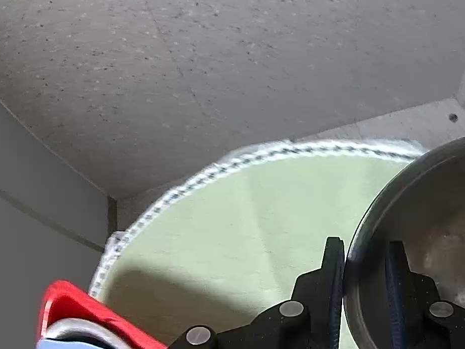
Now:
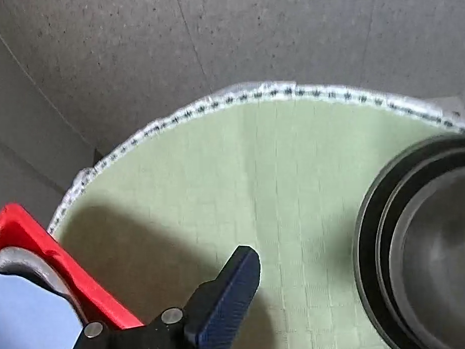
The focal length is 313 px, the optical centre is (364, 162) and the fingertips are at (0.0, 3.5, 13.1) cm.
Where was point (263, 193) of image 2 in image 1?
[276, 244]
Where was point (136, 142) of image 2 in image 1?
[158, 210]
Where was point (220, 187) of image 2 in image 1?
[239, 242]
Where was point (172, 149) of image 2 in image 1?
[192, 214]
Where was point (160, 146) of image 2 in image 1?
[181, 212]
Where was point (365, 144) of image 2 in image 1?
[358, 189]
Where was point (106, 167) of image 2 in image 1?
[136, 234]
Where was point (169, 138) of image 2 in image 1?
[188, 204]
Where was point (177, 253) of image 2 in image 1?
[212, 303]
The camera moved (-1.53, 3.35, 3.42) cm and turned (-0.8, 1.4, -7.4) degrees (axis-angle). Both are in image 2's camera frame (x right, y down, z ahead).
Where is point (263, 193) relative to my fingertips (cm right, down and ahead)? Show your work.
Same point in image 1: (276, 244)
Lens distortion: too large to triangulate
Depth by eye ≈ 22.4 cm
Right of the camera ≈ -7.5 cm
Down from the camera ≈ 2.3 cm
Offset = (right, down, depth) - fingertips = (-7.5, 2.3, 22.4) - (0.0, 3.5, 13.1) = (-7.5, -1.2, 9.3) cm
Between the fingers? no
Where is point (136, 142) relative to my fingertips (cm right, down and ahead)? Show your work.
Same point in image 1: (158, 210)
Lens distortion: too large to triangulate
Depth by eye ≈ 22.0 cm
Right of the camera ≈ -20.0 cm
Down from the camera ≈ -1.7 cm
Offset = (right, down, depth) - fingertips = (-20.0, -1.7, 22.0) - (0.0, 3.5, 13.1) = (-20.0, -5.2, 8.9) cm
Between the fingers? no
